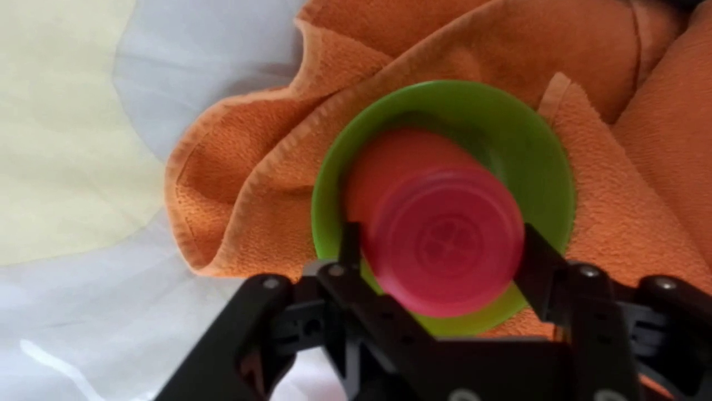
1. More than 400 mm between the camera and the spot at x=265, y=24? Return a boolean.
false
2. Next: the pink cup at x=445, y=245 or the spot at x=93, y=333, which is closer to the camera?
the pink cup at x=445, y=245
3. Depth ordering question: the spot at x=52, y=86 in front of the spot at x=512, y=258 relative to the camera? Return a boolean.
false
4. What's the range from the camera to the green bowl at x=548, y=184 (mm)?
approximately 200 mm
